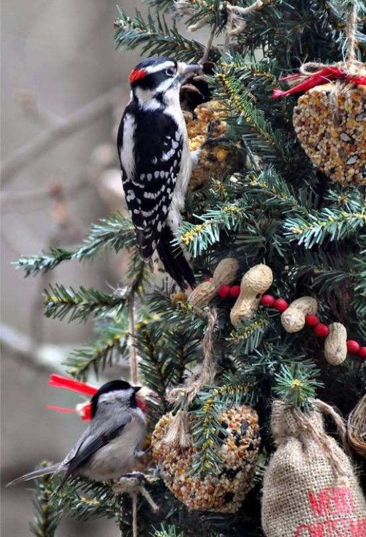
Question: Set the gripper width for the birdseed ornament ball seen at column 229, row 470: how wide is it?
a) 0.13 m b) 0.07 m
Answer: b

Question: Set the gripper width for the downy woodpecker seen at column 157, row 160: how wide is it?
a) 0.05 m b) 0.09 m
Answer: a

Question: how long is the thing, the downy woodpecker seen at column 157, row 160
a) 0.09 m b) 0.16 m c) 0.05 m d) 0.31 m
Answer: b

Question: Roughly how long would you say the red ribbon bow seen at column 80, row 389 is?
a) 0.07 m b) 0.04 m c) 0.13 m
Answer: a

